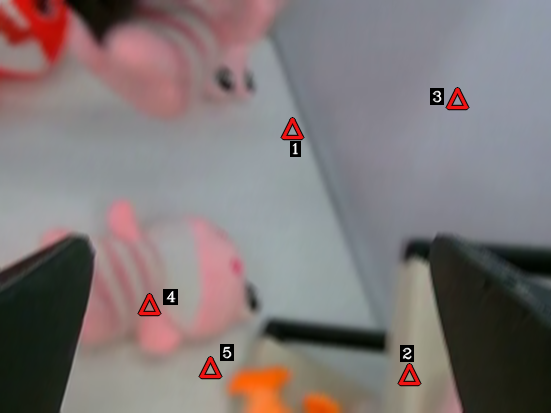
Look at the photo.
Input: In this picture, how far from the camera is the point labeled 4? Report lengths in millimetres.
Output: Roughly 478 mm.
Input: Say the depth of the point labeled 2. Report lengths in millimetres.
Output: Roughly 367 mm.
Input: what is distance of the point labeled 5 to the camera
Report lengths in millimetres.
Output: Roughly 547 mm.
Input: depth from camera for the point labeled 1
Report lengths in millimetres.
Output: Roughly 775 mm.
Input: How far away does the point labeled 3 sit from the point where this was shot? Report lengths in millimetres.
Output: Roughly 633 mm.
